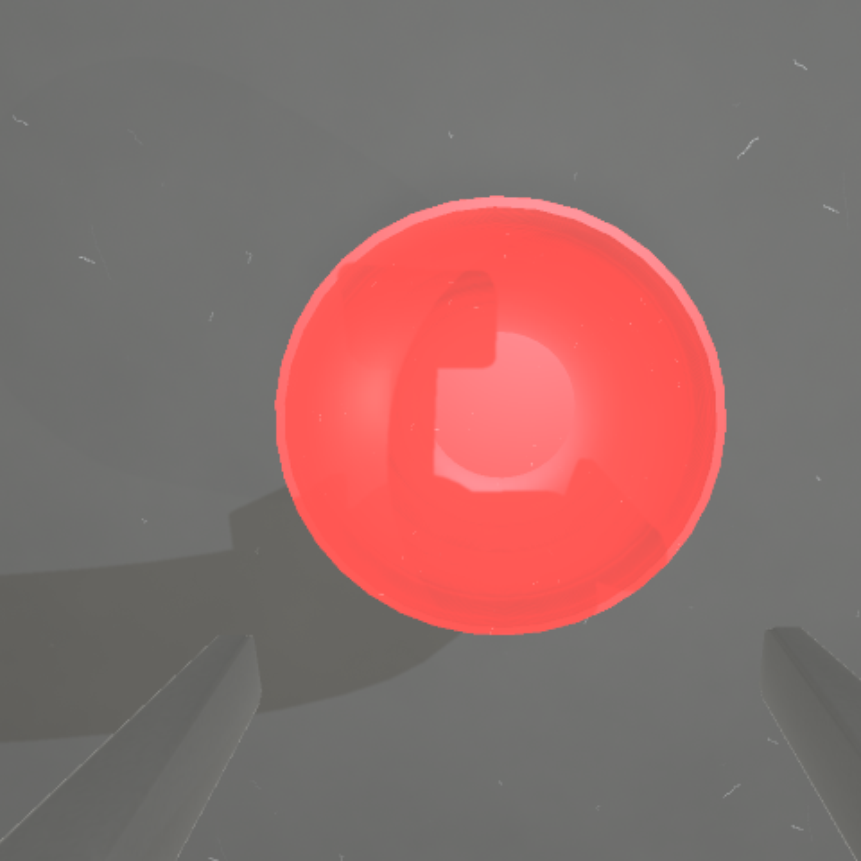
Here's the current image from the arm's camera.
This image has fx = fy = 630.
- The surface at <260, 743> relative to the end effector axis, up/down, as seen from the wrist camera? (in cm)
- down 16.0 centimetres
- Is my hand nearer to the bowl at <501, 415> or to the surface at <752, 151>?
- the bowl at <501, 415>
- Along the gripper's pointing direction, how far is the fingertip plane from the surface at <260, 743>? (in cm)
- roughly 15.8 centimetres
